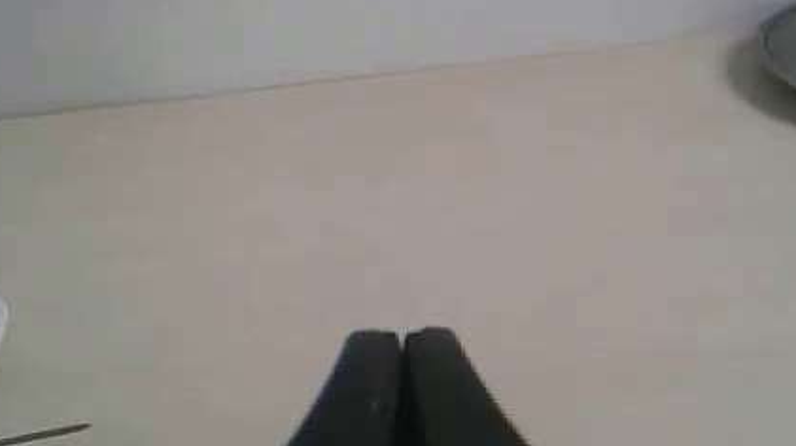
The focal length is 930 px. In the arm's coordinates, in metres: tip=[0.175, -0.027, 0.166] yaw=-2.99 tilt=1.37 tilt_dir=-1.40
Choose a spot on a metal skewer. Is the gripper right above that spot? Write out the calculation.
Metal skewer: at (69, 429)
Where the gripper would land: below the picture
Error right in the picture ≈ -0.161 m
Error up in the picture ≈ 0.193 m
Picture right, in the arm's axes = (cos(yaw), sin(yaw)) = (cos(-2.99), sin(-2.99)) = (-0.989, -0.151)
Picture up, in the arm's axes = (-sin(yaw), cos(yaw)) = (0.151, -0.989)
Move = error right × picture right + error up × picture up = -0.161 × (-0.989, -0.151) + 0.193 × (0.151, -0.989) = (0.188, -0.167) m
Target = tip + move = (0.175, -0.027) + (0.188, -0.167) = (0.363, -0.194) m
Distance to move = √(0.188² + (-0.167)²) = 0.251 m
Lined up (within 0.02 m)? 0.251 ≥ 0.02, so no
